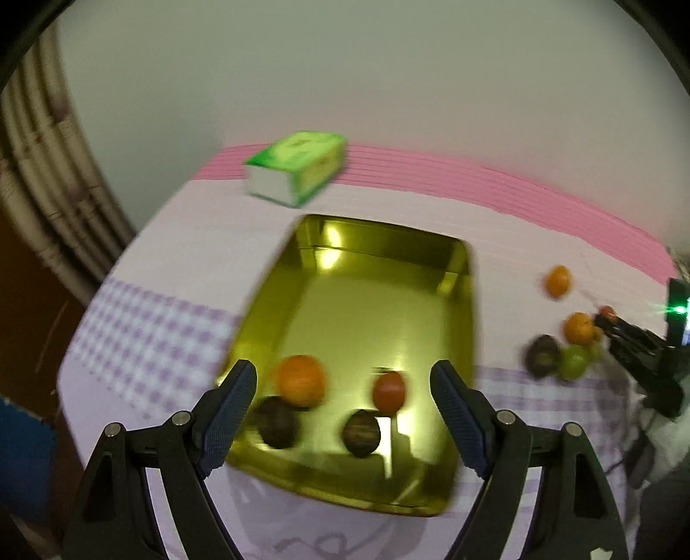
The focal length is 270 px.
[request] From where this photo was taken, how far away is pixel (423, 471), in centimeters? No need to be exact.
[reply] 17
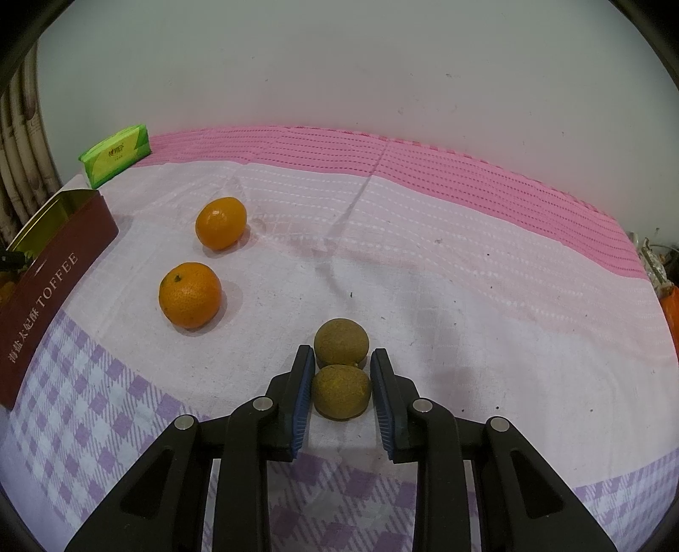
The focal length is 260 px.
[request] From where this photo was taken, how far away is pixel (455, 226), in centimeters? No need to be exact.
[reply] 21
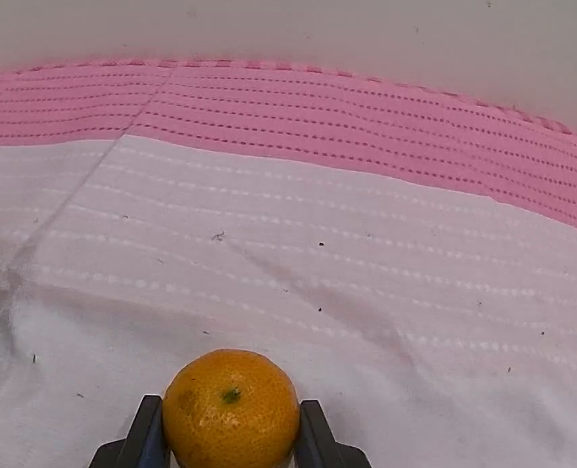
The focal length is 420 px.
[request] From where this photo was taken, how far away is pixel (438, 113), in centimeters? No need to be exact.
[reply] 31
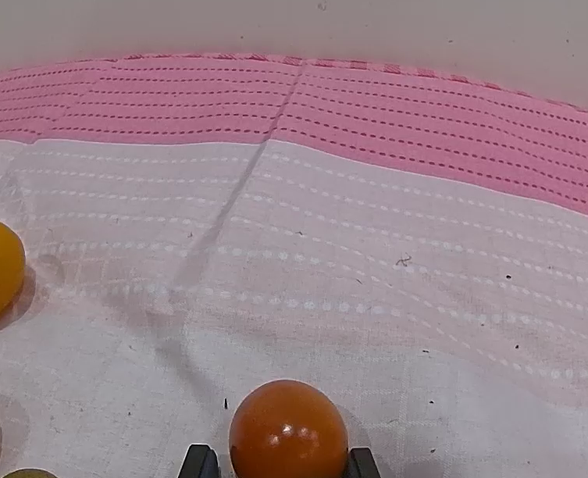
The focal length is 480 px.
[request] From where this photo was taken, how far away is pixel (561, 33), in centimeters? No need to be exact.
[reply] 31
